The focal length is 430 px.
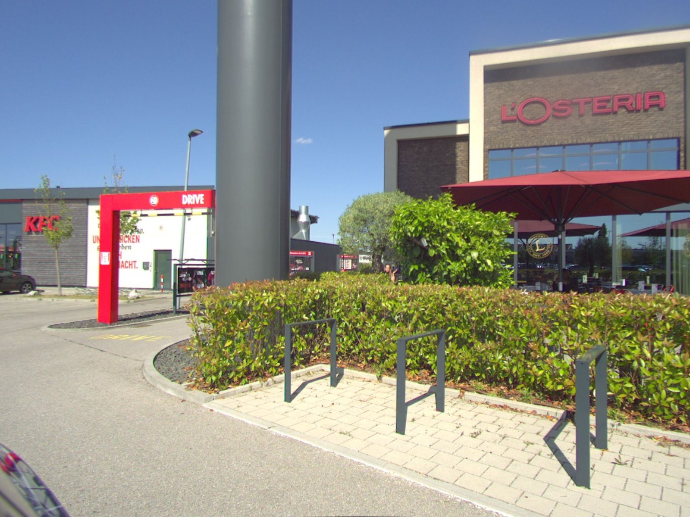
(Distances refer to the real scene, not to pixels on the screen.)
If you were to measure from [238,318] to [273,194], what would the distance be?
6.83 meters

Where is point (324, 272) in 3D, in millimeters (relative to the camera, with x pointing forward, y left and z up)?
(9907, 451, -326)

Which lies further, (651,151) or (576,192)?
(651,151)

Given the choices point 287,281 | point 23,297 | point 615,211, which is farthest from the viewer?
point 23,297

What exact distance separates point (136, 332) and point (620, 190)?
10984mm

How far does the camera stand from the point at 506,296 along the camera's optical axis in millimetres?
4453

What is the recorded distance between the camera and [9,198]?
28952 millimetres

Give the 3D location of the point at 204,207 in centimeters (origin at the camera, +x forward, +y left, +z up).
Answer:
(1033, 333, 118)

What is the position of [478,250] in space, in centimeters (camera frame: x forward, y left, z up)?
(558, -176, 10)

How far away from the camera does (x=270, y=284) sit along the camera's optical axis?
5.47m

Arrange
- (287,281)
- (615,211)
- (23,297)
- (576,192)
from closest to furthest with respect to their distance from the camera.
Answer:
(287,281) < (576,192) < (615,211) < (23,297)

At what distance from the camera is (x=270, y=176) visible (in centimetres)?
667

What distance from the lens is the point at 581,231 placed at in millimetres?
15459

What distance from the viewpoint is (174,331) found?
10.1m

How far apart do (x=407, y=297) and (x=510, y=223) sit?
2.13 metres

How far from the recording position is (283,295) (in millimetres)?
5411

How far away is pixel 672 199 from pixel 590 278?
1298 centimetres

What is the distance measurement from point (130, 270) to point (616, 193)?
25281mm

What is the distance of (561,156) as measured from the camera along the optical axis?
53.0ft

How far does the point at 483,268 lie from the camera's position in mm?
6046

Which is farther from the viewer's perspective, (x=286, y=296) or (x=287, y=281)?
(x=287, y=281)

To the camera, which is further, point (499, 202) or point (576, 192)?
point (499, 202)

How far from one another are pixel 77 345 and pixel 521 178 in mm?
8857
